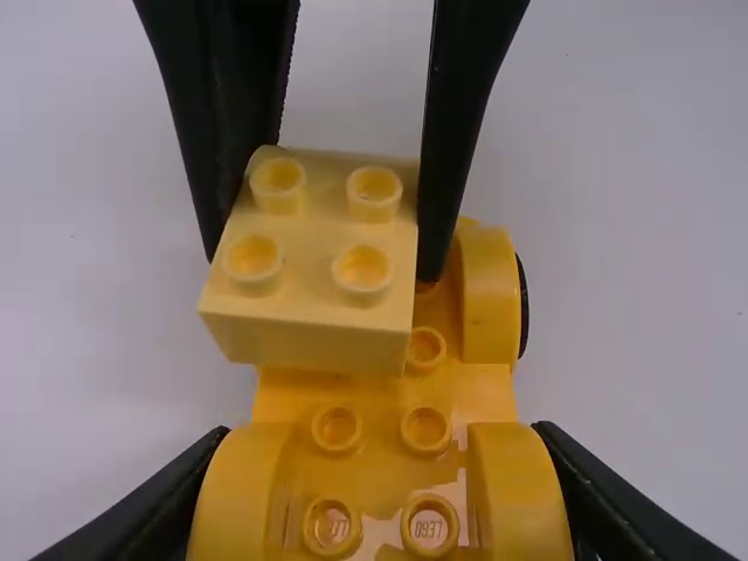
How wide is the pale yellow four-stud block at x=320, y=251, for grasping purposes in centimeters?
3.2 cm.
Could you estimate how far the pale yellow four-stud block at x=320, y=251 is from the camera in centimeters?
7.5 cm.
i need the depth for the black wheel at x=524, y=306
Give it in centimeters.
9.6 cm.
